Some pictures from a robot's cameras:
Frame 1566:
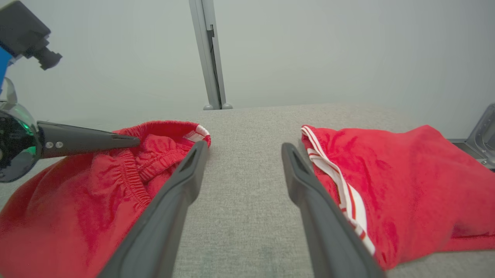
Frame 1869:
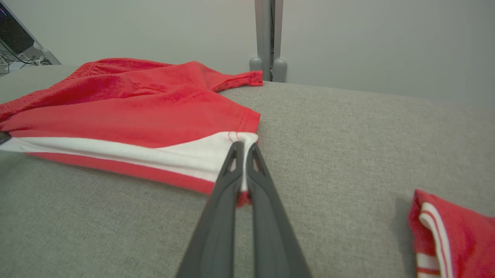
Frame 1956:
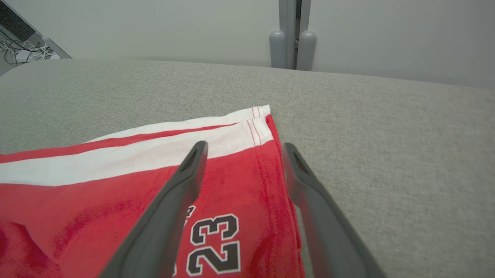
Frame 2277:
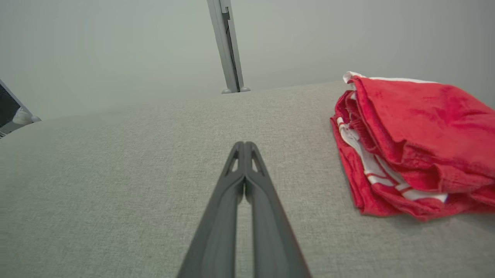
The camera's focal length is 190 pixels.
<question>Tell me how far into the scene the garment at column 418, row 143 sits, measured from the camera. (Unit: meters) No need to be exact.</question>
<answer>roughly 0.14 m</answer>
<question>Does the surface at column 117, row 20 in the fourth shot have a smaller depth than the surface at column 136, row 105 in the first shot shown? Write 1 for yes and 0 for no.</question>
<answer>1</answer>
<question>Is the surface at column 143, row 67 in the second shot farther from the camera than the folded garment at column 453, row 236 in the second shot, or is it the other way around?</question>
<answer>the surface at column 143, row 67 in the second shot</answer>
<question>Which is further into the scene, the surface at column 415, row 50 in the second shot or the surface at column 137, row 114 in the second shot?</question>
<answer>the surface at column 415, row 50 in the second shot</answer>
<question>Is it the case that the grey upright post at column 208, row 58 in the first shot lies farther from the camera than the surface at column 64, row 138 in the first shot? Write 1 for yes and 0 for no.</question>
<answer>1</answer>
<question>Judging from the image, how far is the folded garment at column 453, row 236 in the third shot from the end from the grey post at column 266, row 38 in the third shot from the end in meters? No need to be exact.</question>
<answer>roughly 0.51 m</answer>
